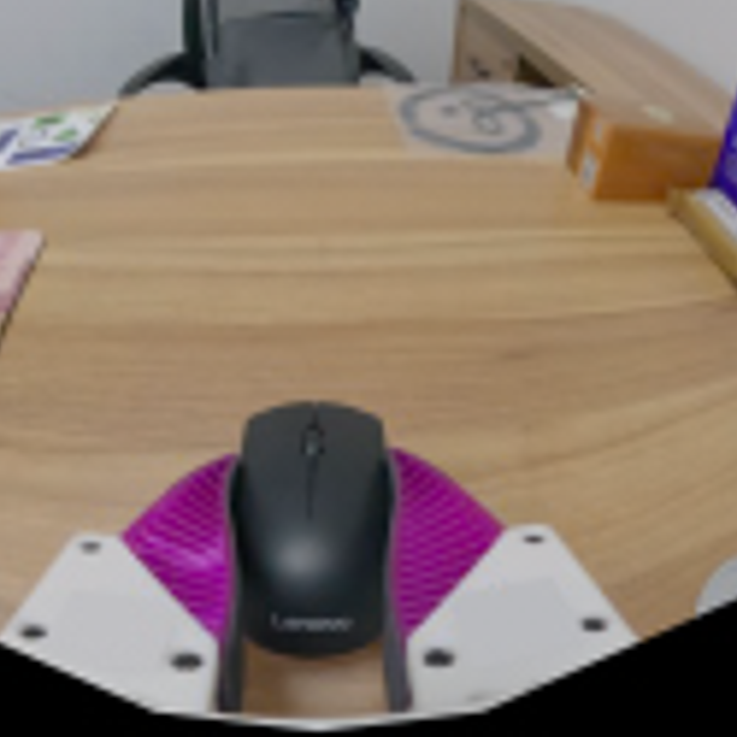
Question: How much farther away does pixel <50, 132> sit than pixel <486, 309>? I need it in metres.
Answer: about 0.130 metres

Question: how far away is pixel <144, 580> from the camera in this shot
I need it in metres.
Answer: about 0.090 metres

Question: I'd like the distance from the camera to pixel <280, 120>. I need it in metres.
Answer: about 0.477 metres

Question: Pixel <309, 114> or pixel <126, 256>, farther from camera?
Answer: pixel <309, 114>

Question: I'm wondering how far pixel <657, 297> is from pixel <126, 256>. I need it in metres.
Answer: about 0.392 metres

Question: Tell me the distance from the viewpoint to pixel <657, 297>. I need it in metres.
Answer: about 0.342 metres

